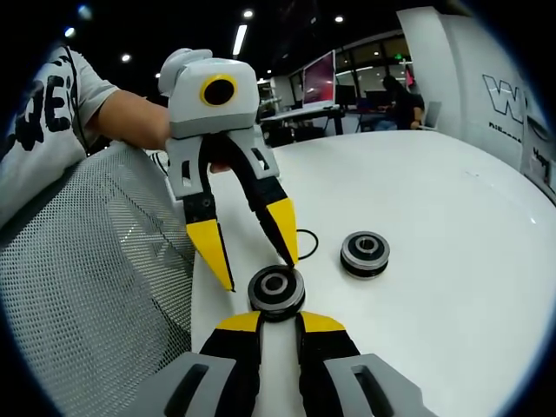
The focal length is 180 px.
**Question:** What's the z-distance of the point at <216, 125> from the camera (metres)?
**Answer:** Its depth is about 0.133 metres.

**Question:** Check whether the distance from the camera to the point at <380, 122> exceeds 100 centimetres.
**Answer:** Yes.

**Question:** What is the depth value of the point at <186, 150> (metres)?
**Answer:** Around 0.128 metres.

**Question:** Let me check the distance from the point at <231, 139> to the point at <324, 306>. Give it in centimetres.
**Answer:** Roughly 15.6 centimetres in a straight line.

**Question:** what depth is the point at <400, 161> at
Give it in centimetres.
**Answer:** Somewhere near 33.6 centimetres.

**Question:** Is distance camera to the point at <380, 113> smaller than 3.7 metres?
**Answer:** Yes.

